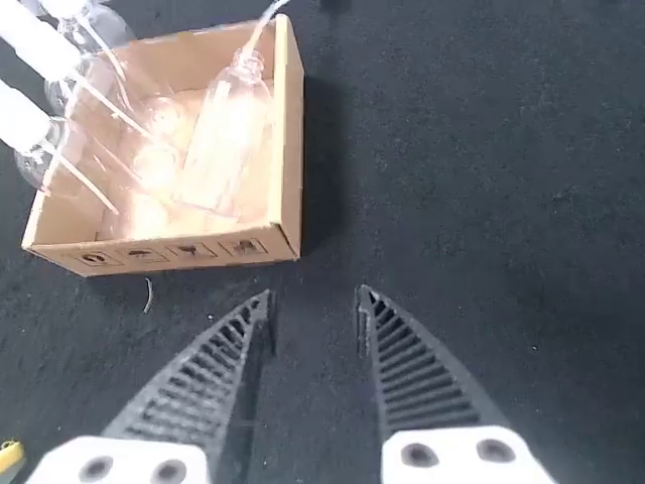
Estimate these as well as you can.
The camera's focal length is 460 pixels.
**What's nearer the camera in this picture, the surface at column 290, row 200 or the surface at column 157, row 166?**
It's the surface at column 290, row 200.

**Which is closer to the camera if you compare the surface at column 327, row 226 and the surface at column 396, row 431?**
That's the surface at column 396, row 431.

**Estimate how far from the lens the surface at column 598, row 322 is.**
The depth is 231 mm.

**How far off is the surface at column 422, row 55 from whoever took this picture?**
That's 316 mm.

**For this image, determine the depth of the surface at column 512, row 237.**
256 mm from the camera.

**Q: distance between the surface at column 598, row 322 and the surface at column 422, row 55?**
My estimate is 200 mm.

